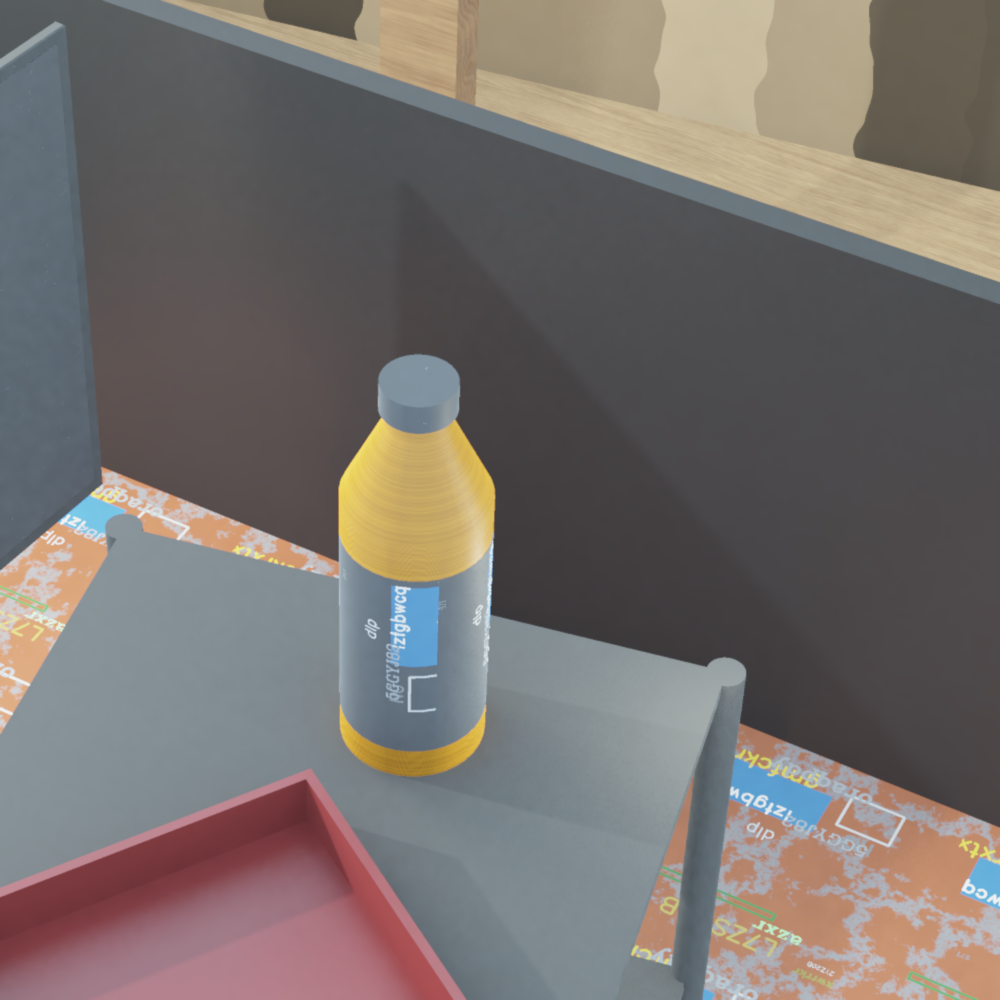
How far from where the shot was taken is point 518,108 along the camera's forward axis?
404.9cm

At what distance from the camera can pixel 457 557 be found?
1.080 metres

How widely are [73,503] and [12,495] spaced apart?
0.253ft

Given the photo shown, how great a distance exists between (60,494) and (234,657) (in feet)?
2.551

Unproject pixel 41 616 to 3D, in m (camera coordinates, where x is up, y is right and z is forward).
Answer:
(-0.085, -0.333, 2.076)

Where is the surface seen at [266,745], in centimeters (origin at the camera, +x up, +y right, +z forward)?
(-10.0, -9.5, 116.7)

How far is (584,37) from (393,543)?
302.6 cm

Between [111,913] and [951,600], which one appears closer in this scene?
[111,913]

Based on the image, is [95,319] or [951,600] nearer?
[951,600]

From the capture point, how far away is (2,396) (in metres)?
1.845

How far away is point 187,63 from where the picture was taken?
1.891 meters

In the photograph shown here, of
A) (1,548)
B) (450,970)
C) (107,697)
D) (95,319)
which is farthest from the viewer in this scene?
(95,319)

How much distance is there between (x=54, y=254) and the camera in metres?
1.830

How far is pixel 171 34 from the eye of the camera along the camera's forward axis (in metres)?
1.882

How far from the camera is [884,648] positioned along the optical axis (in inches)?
75.10

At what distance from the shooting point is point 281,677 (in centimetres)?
119.5

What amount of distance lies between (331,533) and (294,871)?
1.005m

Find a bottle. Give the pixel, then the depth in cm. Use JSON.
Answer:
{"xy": [415, 579], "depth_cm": 108.1}
